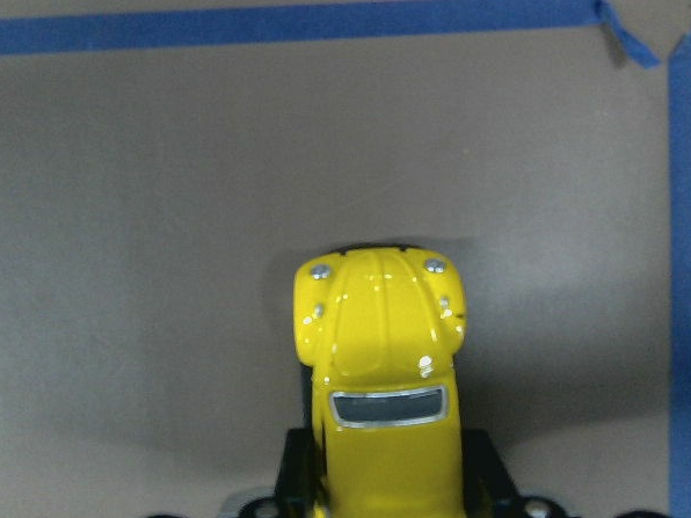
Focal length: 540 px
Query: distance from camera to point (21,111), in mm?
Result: Roughly 158 mm.
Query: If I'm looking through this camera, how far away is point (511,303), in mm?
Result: Roughly 172 mm.
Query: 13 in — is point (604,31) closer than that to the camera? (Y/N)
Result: Y.
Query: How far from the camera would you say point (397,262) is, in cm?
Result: Roughly 14.5 cm.
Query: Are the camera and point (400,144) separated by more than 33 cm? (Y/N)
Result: N.
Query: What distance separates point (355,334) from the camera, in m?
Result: Roughly 0.139 m.
